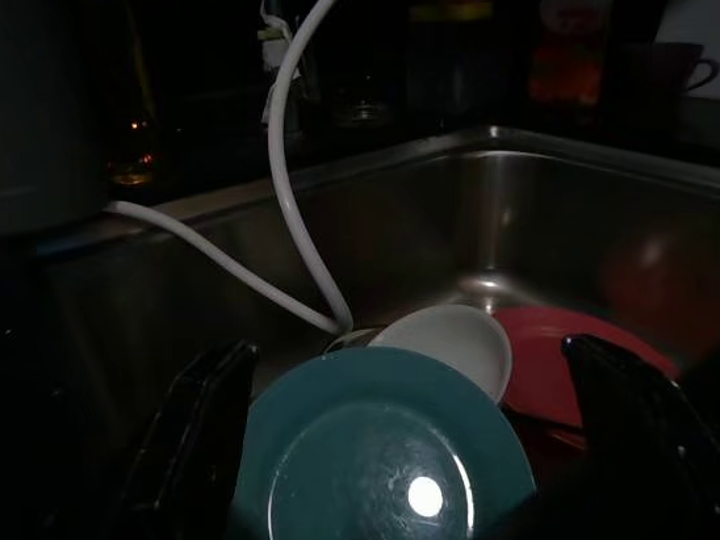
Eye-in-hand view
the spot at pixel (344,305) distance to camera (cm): 35.6
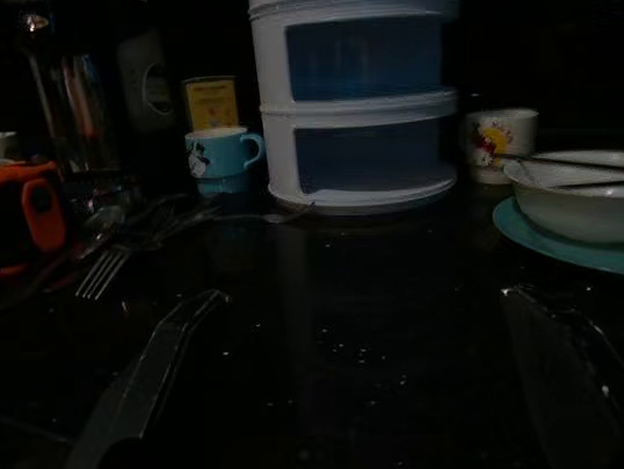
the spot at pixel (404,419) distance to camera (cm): 22.2
